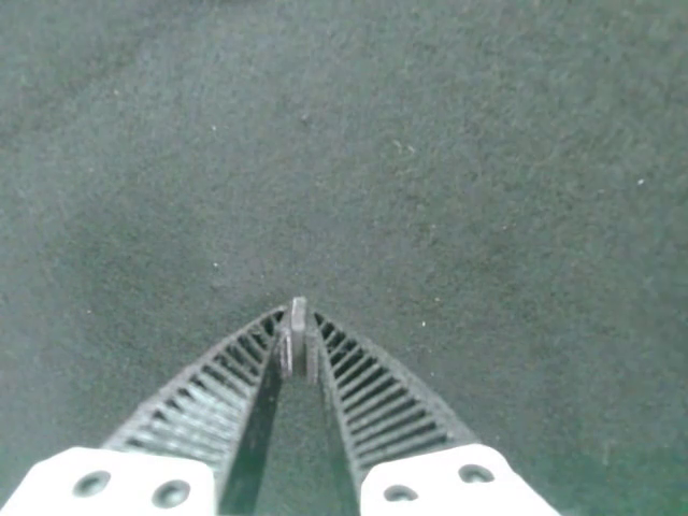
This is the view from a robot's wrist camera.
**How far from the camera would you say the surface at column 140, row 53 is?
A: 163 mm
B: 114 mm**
A

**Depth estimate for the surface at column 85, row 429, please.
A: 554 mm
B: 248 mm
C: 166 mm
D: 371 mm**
C

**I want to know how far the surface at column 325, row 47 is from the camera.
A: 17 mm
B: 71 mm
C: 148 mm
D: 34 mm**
C

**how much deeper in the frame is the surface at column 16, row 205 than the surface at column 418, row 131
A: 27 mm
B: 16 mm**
A

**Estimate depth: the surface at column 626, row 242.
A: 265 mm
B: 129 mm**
B

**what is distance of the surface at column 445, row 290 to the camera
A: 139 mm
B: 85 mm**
A

